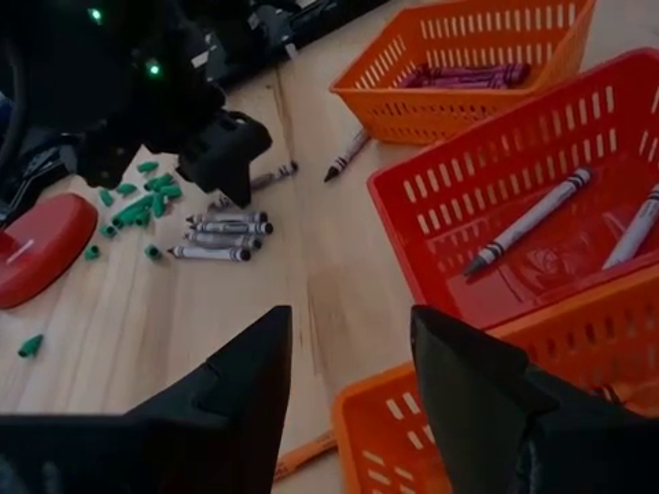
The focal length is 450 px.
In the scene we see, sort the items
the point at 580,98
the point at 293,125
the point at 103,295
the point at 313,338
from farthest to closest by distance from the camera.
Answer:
the point at 293,125 → the point at 103,295 → the point at 313,338 → the point at 580,98

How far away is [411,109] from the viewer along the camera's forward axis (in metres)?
0.300

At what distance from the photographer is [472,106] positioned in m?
0.265

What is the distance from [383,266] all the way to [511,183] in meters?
0.088

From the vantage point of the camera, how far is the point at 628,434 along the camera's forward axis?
0.146 feet

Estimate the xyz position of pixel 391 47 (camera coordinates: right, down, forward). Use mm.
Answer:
(50, -163, 363)

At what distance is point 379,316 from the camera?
0.839 ft

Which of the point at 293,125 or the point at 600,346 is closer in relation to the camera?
the point at 600,346

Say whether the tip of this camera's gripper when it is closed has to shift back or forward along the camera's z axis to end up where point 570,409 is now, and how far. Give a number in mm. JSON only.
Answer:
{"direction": "back", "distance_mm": 50}

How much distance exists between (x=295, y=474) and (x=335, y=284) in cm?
11.3

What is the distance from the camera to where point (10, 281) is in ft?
1.434

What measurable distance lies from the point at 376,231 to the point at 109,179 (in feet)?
0.606

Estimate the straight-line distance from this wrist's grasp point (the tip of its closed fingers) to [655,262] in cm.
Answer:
10.1

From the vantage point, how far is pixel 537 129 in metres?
0.236

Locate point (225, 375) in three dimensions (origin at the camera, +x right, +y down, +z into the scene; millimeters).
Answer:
(-16, 20, 68)

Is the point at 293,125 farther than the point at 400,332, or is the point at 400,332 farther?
the point at 293,125

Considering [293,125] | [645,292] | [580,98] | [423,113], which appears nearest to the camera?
[645,292]

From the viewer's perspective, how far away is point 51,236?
45.5 centimetres

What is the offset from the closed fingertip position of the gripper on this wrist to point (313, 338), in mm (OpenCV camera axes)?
(-17, 34, 156)

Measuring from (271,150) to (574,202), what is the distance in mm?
274

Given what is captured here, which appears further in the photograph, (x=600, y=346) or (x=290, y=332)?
(x=600, y=346)

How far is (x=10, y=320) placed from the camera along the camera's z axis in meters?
0.434

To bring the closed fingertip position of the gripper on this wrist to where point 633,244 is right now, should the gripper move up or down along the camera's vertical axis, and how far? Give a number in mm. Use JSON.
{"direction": "up", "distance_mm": 21}

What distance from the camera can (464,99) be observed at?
0.869 ft

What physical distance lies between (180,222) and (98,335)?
0.397ft

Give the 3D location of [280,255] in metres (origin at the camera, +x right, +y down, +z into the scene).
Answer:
(-0.036, 0.007, 0.325)

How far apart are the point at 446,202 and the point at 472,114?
0.195ft
